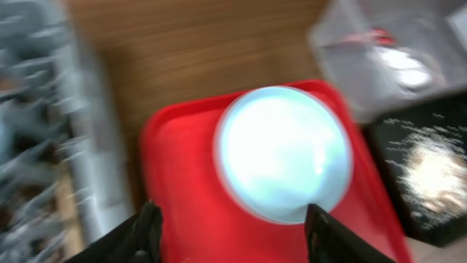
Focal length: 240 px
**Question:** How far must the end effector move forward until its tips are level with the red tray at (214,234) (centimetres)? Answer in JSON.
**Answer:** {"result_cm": 12.9}

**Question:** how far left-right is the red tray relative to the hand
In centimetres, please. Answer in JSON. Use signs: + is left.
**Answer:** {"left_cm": 2.2}

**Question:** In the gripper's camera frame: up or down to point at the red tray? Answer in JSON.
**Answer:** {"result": "down"}

